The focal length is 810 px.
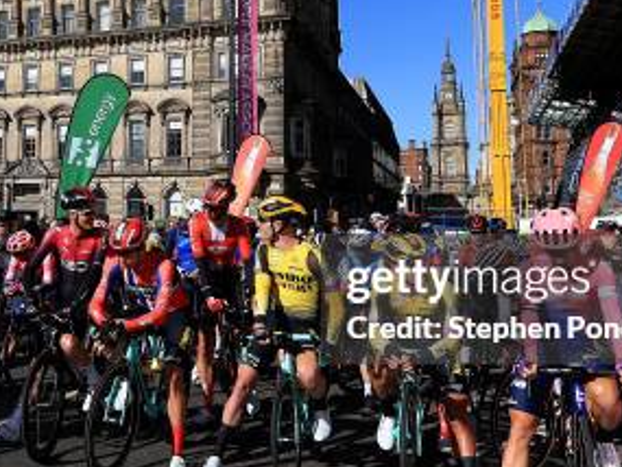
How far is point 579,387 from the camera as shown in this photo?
5.51m

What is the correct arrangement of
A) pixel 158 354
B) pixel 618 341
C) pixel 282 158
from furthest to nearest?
pixel 282 158 → pixel 158 354 → pixel 618 341

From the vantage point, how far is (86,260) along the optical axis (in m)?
7.72

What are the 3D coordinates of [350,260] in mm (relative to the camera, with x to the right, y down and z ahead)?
(290, 203, 6538)

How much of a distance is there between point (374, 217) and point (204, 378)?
26.4 feet

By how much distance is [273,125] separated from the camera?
5215 centimetres

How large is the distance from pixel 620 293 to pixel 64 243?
483cm

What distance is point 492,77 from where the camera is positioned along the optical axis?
52.7m

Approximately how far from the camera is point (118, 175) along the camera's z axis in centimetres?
5423

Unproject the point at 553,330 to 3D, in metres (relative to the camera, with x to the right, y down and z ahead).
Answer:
(1.57, 0.62, 5.74)

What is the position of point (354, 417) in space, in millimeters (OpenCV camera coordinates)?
(408, 1849, 8611)

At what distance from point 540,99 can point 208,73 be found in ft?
78.3

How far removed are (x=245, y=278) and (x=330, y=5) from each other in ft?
222

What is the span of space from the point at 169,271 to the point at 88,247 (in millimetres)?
1448

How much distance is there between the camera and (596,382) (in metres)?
5.50

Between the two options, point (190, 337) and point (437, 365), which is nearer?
point (437, 365)

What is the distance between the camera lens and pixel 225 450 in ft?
23.0

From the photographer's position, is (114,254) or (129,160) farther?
(129,160)

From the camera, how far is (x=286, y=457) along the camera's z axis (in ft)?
19.9

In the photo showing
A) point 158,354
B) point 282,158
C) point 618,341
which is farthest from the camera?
point 282,158

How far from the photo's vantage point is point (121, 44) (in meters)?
55.1

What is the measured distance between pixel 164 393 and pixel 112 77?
39.9ft
